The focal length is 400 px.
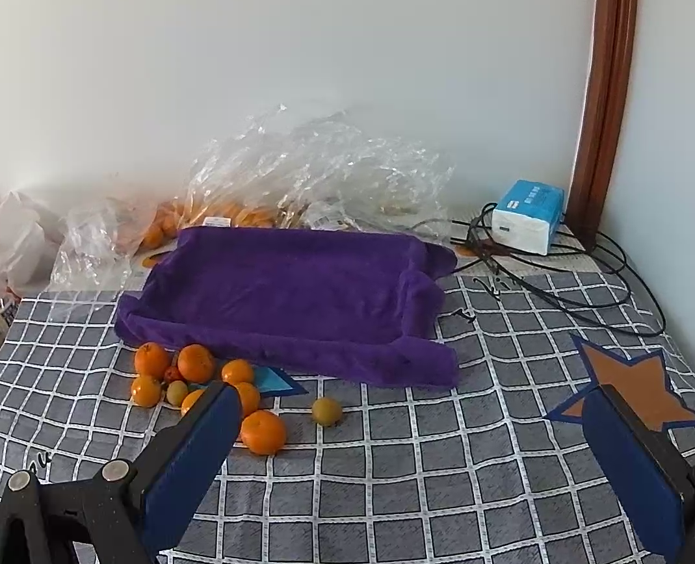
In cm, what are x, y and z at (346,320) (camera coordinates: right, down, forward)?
(-0.1, 4.3, 45.4)

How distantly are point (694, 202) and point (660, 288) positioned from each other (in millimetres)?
149

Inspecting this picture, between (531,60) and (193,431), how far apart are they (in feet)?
2.23

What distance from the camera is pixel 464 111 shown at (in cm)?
59.2

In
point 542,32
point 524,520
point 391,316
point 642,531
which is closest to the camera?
point 642,531

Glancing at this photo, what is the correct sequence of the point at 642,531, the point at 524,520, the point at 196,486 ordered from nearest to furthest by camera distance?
1. the point at 642,531
2. the point at 196,486
3. the point at 524,520

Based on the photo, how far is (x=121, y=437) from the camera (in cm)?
33.8

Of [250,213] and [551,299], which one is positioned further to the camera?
[250,213]

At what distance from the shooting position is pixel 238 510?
28.3 centimetres

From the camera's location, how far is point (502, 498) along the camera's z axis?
266mm

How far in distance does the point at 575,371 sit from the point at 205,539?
0.39 meters

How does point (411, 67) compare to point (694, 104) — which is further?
point (411, 67)

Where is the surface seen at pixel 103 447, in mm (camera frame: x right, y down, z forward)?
(-253, 164, 325)

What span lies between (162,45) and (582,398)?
0.77 metres

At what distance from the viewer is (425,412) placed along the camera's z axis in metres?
0.35

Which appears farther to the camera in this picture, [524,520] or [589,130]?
[589,130]

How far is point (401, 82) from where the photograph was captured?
0.57m

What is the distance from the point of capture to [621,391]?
32.9cm

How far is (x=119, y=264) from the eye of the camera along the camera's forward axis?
0.53m

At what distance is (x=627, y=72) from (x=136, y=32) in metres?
0.82

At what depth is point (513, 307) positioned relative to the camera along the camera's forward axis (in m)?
0.45

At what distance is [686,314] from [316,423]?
49.4 centimetres

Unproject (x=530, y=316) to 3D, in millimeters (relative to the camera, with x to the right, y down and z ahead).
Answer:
(215, 42, 436)
